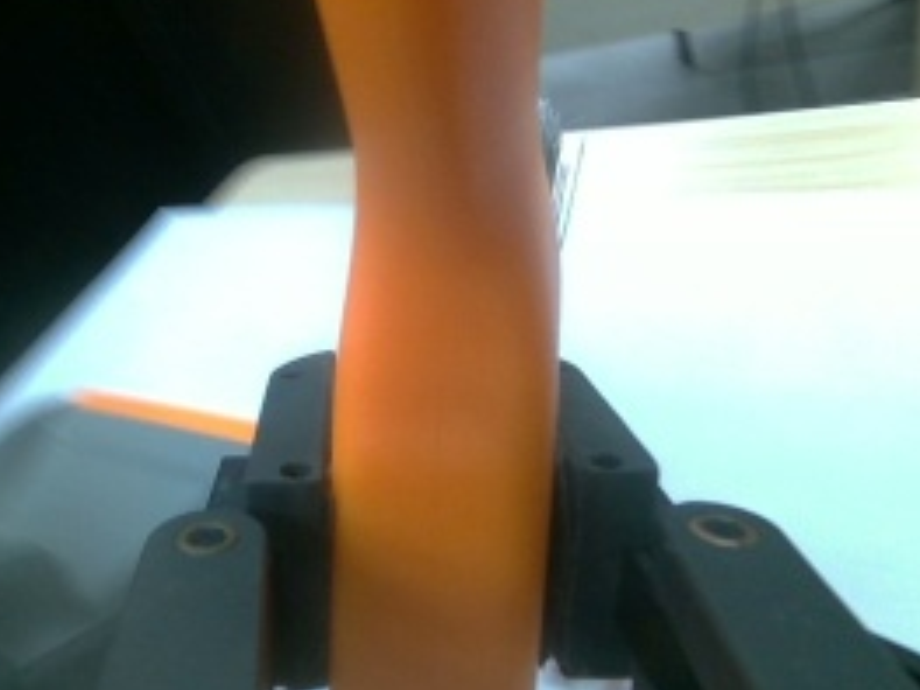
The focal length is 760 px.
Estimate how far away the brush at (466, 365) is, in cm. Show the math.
Actual size: about 2.3 cm
Edge pixels: (337, 370), (557, 362)
Apparent size = sqrt((557 - 337)^2 + (370 - 362)^2) = 220 px
Depth = focal length * actual size / apparent size = 760 * 2.3 / 220 = 7.9 cm
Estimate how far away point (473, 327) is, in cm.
7.6
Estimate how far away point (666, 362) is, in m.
0.301
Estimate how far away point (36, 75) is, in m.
1.281
